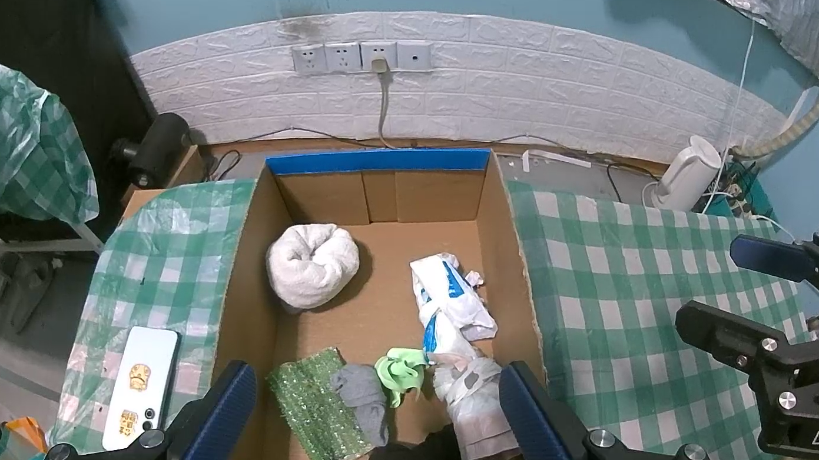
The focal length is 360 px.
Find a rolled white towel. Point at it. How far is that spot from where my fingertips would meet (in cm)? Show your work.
Where the fingertips would meet: pixel (374, 360), depth ≈ 13.1 cm
Rolled white towel: pixel (314, 267), depth ≈ 32.1 cm
Forward = object depth - fingertip depth = 32.1 - 13.1 = 19.0 cm
Right of the fingertips ≈ -5.4 cm
Down from the fingertips ≈ -3.4 cm
Distance = √(forward² + right² + down²) = √(19.0² + (-5.4)² + (-3.4)²) = 20.0 cm
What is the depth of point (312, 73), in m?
0.804
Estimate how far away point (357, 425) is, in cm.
29.2
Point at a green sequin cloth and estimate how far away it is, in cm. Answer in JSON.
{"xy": [317, 417], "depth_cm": 29.0}
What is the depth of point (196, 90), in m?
0.845
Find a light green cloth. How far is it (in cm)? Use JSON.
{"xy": [402, 376], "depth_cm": 28.7}
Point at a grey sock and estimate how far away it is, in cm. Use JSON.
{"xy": [364, 399], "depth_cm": 28.1}
